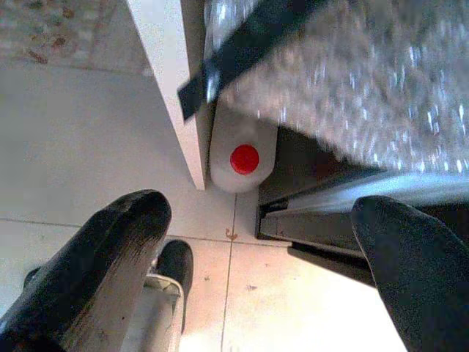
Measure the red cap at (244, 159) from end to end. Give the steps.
Actual size ≈ 4.8 cm
Edge pixels: (232, 168), (257, 151)
Size in the image = √((257 - 232)² + (168 - 151)²) = 30 px
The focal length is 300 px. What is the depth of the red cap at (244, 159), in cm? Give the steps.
Depth = focal length × actual size / size in the image = 300 × 4.8 / 30 = 48.0 cm
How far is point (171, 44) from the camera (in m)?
0.133
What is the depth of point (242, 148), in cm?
47.3
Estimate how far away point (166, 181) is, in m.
0.661
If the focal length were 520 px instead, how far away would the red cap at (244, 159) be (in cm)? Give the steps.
Depth = focal length × actual size / size in the image = 520 × 4.8 / 30 = 83.2 cm
